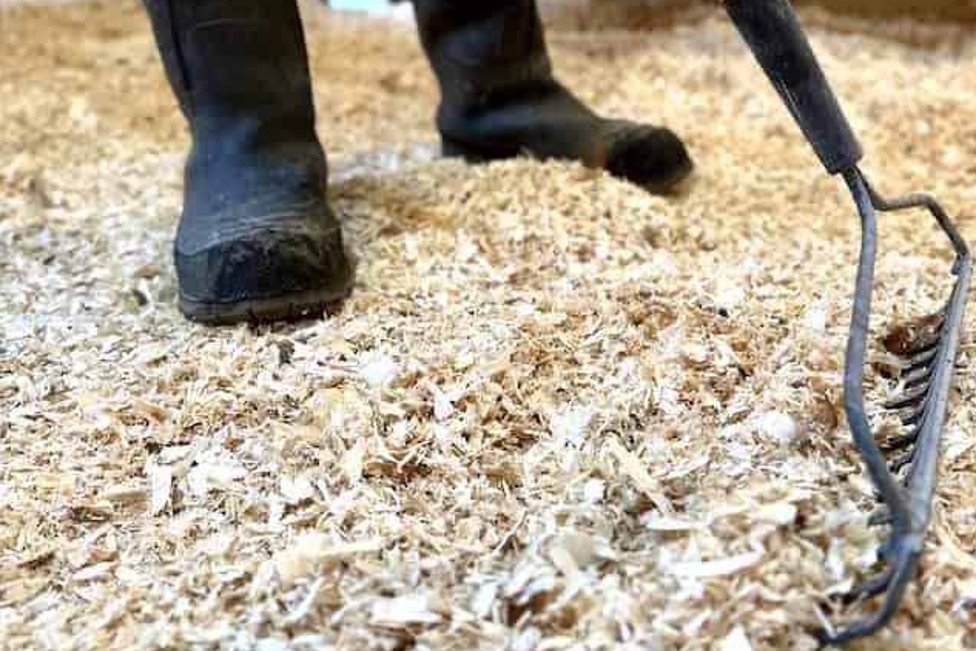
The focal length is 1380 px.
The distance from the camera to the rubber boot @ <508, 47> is 130.7 centimeters.
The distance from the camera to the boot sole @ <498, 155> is 133.7 centimeters.
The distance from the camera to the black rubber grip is 91.8 centimeters.
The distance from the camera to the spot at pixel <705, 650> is 79.7 centimeters.
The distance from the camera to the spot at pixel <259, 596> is 84.7 centimeters.
